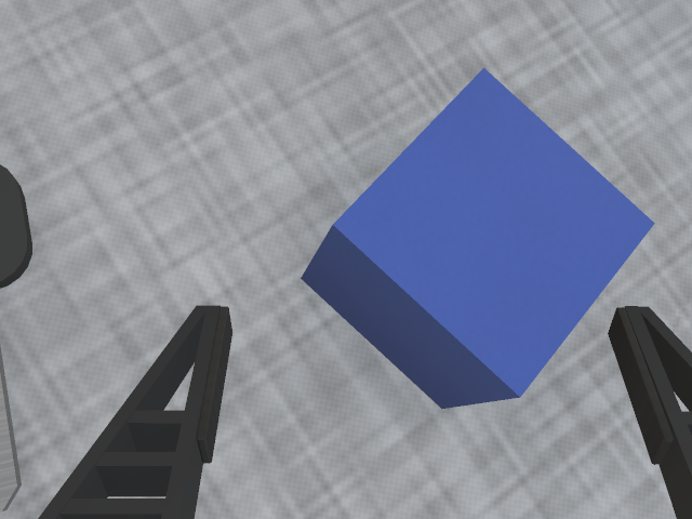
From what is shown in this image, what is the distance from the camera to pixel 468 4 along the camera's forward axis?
0.479 feet

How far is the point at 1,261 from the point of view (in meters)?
0.115

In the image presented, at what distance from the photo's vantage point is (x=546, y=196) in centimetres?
10.2

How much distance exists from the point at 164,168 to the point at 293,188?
0.022m

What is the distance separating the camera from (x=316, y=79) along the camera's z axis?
13.6 centimetres

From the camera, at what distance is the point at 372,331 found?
0.393 feet

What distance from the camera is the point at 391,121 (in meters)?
0.137

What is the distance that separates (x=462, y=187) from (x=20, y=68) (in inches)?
3.10

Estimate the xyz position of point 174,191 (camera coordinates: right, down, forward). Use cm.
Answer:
(-2.9, -1.1, 12.6)

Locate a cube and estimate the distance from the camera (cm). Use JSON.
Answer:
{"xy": [477, 249], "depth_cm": 9.8}

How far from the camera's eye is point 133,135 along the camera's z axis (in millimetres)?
127

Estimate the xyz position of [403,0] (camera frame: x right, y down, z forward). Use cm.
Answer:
(1.1, -5.0, 14.3)

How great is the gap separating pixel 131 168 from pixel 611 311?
8.9 centimetres

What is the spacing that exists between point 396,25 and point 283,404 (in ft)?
0.243

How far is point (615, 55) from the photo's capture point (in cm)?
15.0
